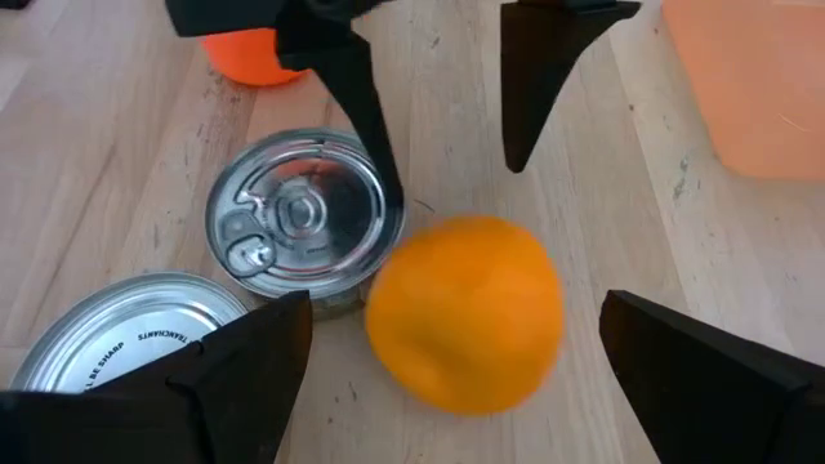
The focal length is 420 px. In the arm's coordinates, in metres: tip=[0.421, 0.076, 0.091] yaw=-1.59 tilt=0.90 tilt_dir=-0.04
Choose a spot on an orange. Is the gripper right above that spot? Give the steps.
Orange: pixel (465, 316)
Spot straight below the gripper: (446, 338)
Error right in the image ≈ 0.006 m
Error up in the image ≈ 0.006 m
Image right, in the arm's axes = (cos(yaw), sin(yaw)) = (cos(-1.59), sin(-1.59)) = (-0.019, -1.000)
Image up, in the arm's axes = (-sin(yaw), cos(yaw)) = (1.000, -0.019)
Move = error right × image right + error up × image up = 0.006 × (-0.019, -1.000) + 0.006 × (1.000, -0.019) = (0.006, -0.006) m
Target = tip + move = (0.421, 0.076) + (0.006, -0.006) = (0.427, 0.070) m
Distance to move = √(0.006² + (-0.006)²) = 0.008 m
Lined up (within 0.02 m)? 0.008 < 0.02, so yes
